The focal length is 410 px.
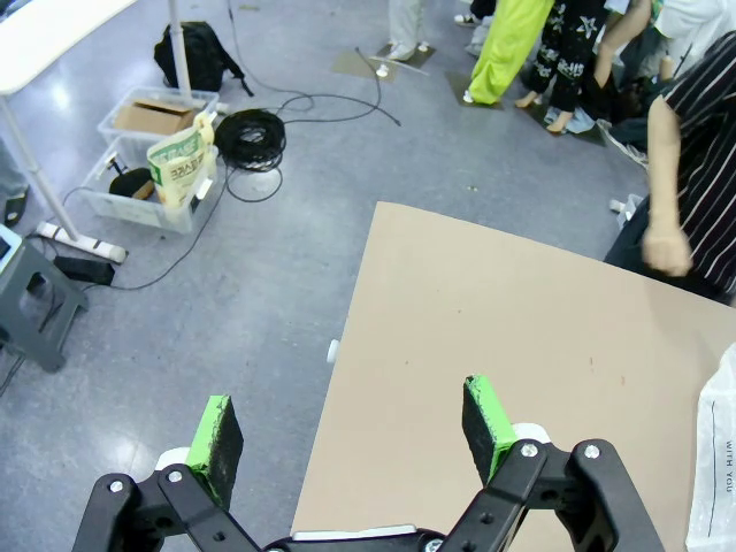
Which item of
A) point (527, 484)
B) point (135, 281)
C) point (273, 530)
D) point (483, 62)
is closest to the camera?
point (527, 484)

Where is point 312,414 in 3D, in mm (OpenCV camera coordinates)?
(-216, 392, 1346)

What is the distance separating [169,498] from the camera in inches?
3.18

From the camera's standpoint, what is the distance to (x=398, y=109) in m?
2.162

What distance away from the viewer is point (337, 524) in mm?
363

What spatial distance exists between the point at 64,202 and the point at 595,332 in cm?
229.4

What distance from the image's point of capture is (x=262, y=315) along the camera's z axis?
1507mm

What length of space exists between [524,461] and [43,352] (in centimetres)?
179.5

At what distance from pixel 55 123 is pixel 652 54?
172.82 inches

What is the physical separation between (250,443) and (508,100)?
240.9cm

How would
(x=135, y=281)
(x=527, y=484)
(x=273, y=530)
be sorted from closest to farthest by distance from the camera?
(x=527, y=484)
(x=273, y=530)
(x=135, y=281)

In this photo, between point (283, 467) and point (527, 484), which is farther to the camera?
point (283, 467)

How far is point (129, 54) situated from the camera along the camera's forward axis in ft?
7.703

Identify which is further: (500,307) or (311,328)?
(311,328)

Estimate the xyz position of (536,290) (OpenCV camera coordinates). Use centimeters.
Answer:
(21.4, -1.0, 53.0)

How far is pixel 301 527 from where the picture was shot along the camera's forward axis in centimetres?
35.7

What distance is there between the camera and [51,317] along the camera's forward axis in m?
1.394

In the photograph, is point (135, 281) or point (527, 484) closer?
point (527, 484)

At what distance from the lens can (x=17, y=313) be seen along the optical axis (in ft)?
3.603

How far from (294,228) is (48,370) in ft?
3.998

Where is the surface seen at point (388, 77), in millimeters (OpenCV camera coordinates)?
(71, -1352, 2317)

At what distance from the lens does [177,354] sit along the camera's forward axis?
140.8 cm

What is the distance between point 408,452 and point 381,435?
0.034m
